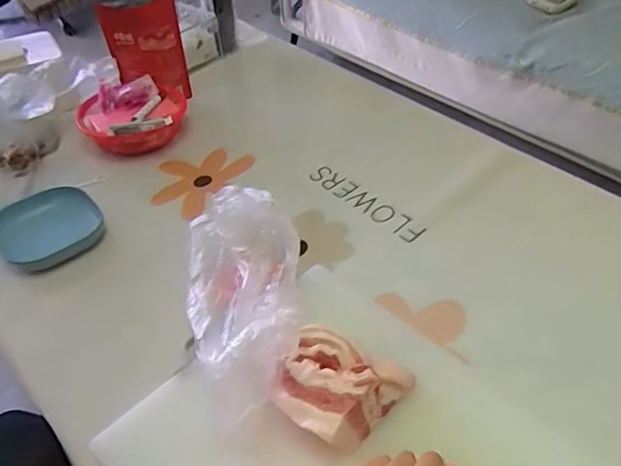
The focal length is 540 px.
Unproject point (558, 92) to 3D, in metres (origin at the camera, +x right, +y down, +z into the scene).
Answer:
(0.598, -0.338, 1.263)

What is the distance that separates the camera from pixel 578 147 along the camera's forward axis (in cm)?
129.7

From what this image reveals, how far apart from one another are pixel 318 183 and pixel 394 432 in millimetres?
439

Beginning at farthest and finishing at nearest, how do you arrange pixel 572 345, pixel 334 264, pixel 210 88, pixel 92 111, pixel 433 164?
pixel 210 88
pixel 92 111
pixel 433 164
pixel 334 264
pixel 572 345

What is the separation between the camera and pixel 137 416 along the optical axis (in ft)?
1.84

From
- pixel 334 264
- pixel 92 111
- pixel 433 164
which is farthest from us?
pixel 92 111

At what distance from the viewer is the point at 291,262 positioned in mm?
530

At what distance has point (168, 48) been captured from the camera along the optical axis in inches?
39.06

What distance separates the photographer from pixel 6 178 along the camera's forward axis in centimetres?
92.3

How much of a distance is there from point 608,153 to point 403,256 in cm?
81.3

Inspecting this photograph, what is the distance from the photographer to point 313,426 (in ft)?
1.61

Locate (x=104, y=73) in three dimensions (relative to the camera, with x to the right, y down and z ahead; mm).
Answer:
(-345, -269, 935)

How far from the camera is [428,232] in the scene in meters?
0.75

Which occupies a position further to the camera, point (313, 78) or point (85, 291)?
point (313, 78)

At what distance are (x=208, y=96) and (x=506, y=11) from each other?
0.81 metres

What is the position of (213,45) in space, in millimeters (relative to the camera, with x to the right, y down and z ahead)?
(-203, -394, 1155)

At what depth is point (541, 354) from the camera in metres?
0.61

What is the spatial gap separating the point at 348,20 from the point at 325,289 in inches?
50.76

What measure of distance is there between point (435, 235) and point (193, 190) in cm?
38.5

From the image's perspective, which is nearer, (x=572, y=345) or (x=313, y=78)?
(x=572, y=345)

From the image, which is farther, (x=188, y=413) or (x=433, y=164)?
(x=433, y=164)

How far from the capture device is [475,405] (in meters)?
0.56

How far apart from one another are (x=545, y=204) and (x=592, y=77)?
615 millimetres
